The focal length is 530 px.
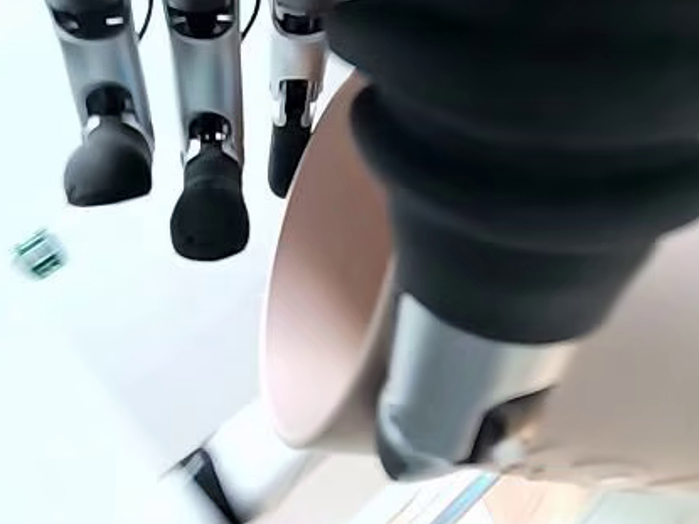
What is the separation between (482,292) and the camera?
71 mm

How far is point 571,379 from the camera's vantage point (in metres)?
0.113

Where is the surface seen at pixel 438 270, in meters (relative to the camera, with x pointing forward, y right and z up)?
(0.071, 0.011, -0.001)

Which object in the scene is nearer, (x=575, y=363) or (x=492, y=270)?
(x=492, y=270)

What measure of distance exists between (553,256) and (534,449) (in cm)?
6.3

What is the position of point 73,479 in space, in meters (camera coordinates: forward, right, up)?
(0.829, -0.461, -0.361)

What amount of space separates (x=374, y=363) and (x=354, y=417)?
0.017 metres

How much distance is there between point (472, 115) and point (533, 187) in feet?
0.035

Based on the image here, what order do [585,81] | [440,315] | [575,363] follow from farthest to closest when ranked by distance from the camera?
[575,363]
[440,315]
[585,81]

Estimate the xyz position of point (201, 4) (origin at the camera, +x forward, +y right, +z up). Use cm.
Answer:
(11.3, -3.4, 5.8)

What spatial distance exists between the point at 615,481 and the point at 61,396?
2.849ft

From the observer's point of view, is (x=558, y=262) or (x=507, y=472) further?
(x=507, y=472)

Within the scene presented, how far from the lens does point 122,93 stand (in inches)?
4.71

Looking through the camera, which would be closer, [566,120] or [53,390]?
[566,120]

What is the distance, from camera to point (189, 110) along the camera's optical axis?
0.446 ft

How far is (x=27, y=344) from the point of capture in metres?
0.765

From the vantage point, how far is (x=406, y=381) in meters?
0.090

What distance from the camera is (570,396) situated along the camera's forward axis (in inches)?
4.52

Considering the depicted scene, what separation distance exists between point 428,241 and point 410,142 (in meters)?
0.014

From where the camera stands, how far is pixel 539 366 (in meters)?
0.082

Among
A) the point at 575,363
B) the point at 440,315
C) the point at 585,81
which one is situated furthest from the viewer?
the point at 575,363

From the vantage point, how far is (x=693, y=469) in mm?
131
